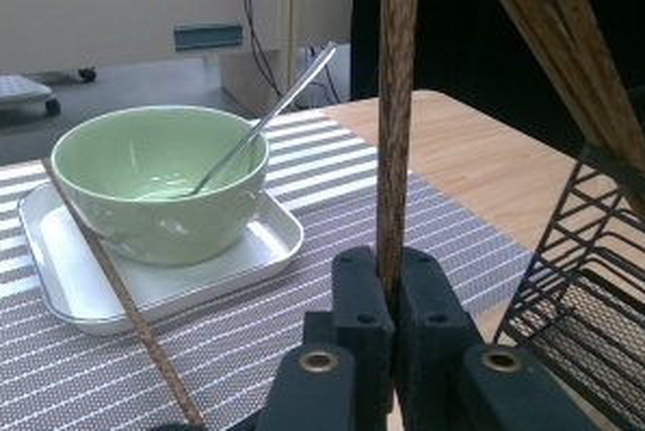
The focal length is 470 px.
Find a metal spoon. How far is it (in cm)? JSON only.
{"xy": [330, 50], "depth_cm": 30.0}
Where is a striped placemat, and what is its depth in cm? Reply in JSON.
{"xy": [14, 399], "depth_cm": 21.6}
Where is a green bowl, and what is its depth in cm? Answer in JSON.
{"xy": [130, 159], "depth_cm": 31.1}
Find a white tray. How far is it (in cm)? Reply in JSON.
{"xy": [169, 289], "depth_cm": 27.6}
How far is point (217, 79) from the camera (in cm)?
211.7
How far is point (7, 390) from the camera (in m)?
0.219
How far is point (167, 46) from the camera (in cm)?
134.4
